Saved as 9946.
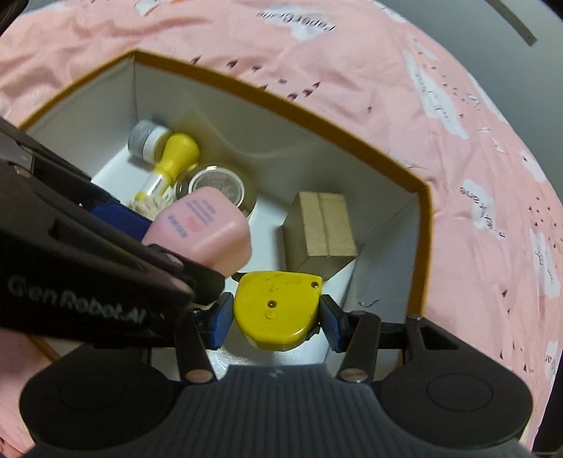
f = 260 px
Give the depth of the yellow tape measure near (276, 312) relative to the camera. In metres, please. Around 0.127 metres.
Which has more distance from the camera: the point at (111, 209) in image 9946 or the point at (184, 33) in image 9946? The point at (184, 33) in image 9946.
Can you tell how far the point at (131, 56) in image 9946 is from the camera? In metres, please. Around 0.173 metres.
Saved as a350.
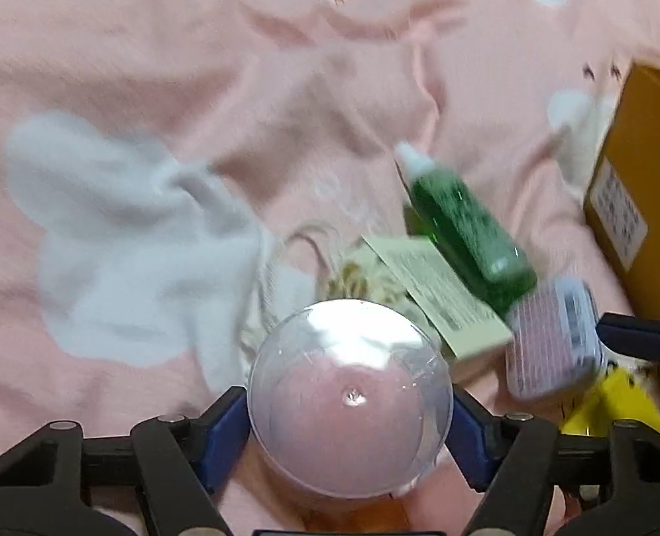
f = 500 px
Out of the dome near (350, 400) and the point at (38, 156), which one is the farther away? The point at (38, 156).
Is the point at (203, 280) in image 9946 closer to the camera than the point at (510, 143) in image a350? Yes.
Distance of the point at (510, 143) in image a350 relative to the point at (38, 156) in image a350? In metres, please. Around 0.261 metres.
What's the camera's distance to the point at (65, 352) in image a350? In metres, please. Around 0.125 metres.
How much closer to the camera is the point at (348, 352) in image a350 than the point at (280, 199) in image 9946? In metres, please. 0.132 metres.
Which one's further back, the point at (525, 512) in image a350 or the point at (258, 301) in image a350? The point at (258, 301) in image a350.
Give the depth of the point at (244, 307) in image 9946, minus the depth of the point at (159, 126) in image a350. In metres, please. -0.068 metres.
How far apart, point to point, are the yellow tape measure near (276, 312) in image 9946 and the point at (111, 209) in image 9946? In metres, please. Around 0.099 metres.
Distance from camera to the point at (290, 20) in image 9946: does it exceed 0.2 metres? Yes.
